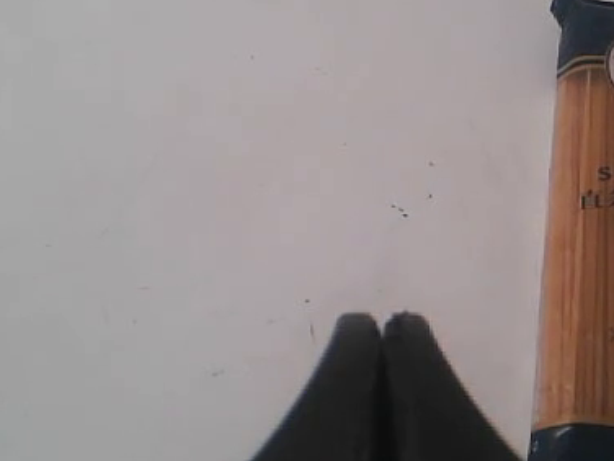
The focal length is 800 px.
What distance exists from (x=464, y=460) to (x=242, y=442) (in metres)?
0.192

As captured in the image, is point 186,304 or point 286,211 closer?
point 186,304

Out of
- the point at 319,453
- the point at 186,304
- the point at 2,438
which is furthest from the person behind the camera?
the point at 186,304

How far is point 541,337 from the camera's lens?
281mm

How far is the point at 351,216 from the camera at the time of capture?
32.9cm

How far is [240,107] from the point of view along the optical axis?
0.375 m

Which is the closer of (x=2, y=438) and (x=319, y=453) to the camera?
(x=319, y=453)

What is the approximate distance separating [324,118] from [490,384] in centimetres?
15.1

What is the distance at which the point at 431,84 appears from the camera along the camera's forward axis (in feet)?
1.286

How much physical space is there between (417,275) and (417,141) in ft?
0.260

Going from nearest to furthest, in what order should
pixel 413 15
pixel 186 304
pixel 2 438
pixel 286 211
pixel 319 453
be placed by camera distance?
pixel 319 453 → pixel 2 438 → pixel 186 304 → pixel 286 211 → pixel 413 15

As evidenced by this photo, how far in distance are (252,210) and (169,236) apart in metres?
0.034

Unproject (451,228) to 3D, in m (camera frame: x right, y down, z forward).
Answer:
(0.059, -0.001, 0.325)

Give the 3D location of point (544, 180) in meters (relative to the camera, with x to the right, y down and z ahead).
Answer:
(0.104, -0.022, 0.346)

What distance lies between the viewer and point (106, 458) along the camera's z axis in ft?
0.852

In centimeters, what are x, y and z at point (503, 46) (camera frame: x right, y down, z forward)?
(10.5, -9.8, 41.6)

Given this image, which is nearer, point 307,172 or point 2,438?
point 2,438

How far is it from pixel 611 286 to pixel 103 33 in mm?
279

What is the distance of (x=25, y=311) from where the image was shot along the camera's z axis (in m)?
0.296

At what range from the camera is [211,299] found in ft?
0.984

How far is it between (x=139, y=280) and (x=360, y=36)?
0.187 meters

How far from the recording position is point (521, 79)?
1.299ft

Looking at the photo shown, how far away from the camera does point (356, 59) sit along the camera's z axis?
0.404 metres
